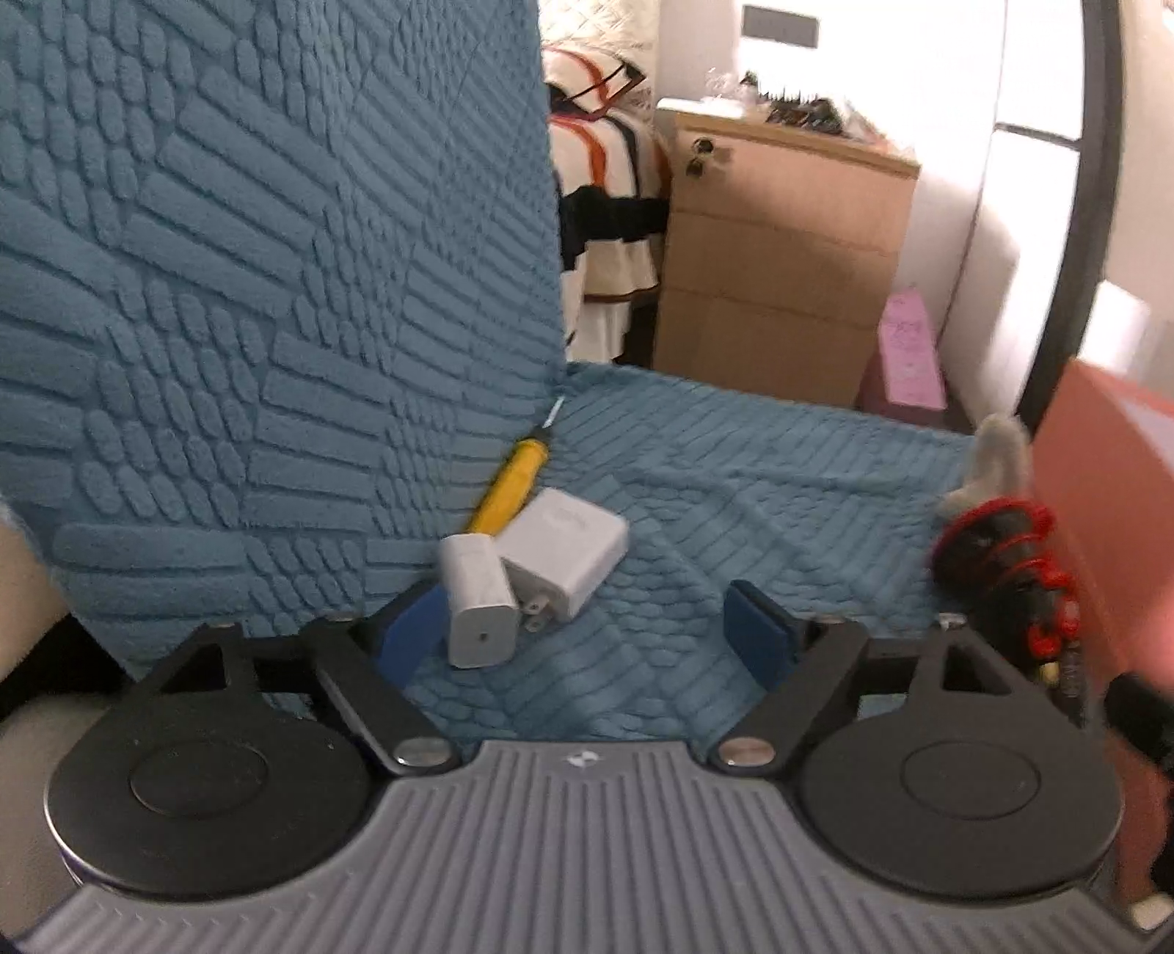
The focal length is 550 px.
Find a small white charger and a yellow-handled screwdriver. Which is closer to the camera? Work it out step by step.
Small white charger: at (560, 548), depth ≈ 24.8 cm
Yellow-handled screwdriver: at (507, 494), depth ≈ 28.9 cm
Depths: 24.8 < 28.9
Answer: small white charger
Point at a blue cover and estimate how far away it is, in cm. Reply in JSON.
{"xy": [283, 326], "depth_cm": 14.5}
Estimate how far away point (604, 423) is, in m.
0.372
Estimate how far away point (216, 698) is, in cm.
6.0
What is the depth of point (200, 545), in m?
0.116
